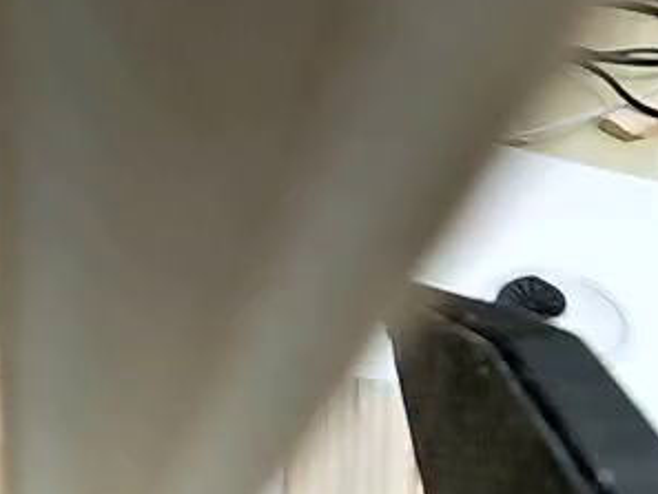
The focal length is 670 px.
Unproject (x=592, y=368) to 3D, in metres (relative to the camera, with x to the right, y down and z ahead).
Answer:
(0.026, 0.012, 0.075)

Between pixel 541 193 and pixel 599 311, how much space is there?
0.08 m

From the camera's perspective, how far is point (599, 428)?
67 millimetres

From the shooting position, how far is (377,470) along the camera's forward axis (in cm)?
21.5

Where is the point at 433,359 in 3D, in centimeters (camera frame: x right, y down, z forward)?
(1.2, 1.4, 8.6)

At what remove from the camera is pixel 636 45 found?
0.54m

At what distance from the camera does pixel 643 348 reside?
29.8 cm

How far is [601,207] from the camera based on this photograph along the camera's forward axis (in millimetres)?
371

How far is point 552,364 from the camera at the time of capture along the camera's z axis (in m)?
0.07

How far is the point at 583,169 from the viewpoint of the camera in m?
0.40

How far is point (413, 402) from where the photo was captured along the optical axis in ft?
0.30

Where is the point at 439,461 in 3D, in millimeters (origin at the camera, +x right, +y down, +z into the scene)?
(13, 26, 84)

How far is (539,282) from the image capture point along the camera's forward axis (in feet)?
1.05
